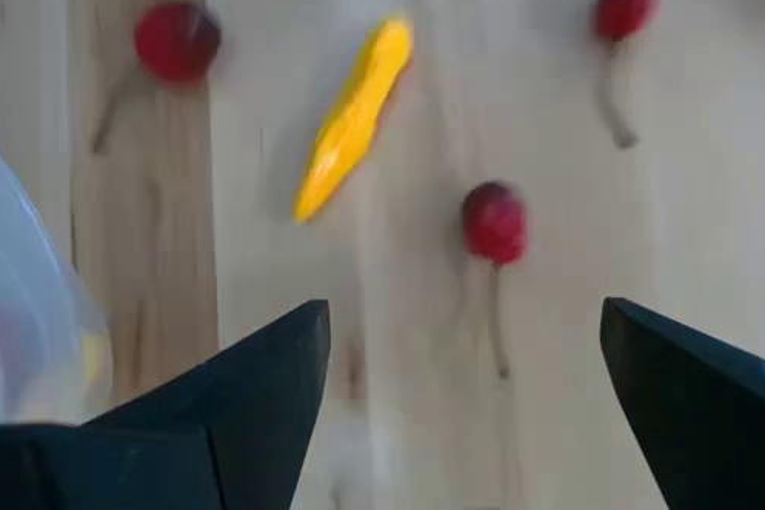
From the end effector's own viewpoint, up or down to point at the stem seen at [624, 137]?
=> up
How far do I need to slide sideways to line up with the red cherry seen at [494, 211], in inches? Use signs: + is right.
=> +0.4
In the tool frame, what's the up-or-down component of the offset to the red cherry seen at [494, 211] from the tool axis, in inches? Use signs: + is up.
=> +0.5
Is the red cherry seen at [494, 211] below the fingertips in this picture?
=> no
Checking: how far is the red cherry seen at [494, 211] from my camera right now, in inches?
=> 5.5
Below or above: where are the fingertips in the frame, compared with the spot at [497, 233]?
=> below
